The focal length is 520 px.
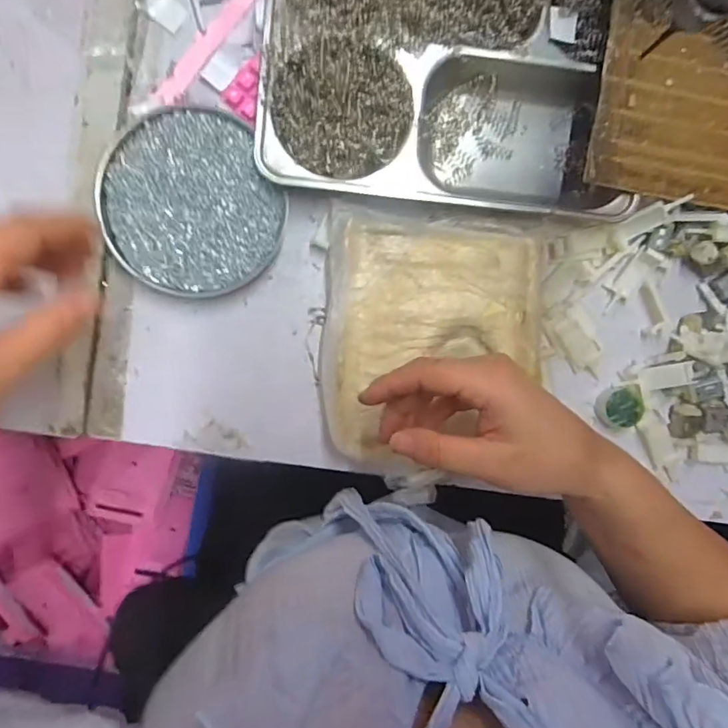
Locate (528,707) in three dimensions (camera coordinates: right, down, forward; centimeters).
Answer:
(7.1, 14.7, 22.4)

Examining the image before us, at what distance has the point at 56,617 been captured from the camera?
88.3 centimetres

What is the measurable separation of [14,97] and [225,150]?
0.163 metres

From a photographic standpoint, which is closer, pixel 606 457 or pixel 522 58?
pixel 606 457

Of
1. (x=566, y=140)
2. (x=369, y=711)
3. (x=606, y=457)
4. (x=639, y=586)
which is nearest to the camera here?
(x=369, y=711)

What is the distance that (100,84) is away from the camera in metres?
0.389

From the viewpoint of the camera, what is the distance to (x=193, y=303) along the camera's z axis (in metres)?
0.410

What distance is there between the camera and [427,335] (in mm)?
396

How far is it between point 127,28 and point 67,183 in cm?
12.4

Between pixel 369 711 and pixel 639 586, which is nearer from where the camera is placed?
pixel 369 711

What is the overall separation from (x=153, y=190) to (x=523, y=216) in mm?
283

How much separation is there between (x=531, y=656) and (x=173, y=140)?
0.396 metres

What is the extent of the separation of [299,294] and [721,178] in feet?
1.088

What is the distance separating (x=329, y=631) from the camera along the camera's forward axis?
27.8cm

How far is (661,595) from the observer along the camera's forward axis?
1.155 feet

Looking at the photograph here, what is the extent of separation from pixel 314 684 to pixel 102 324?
0.304m

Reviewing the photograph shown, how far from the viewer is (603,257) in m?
0.417

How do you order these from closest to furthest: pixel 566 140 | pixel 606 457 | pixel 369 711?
1. pixel 369 711
2. pixel 606 457
3. pixel 566 140

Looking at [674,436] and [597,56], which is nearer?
[597,56]

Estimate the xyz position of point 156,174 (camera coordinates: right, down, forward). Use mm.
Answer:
(-152, -139, 379)

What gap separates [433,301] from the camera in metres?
0.393

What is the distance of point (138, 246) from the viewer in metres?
0.380

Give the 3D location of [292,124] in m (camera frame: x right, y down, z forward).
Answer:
(-0.051, -0.168, 0.362)
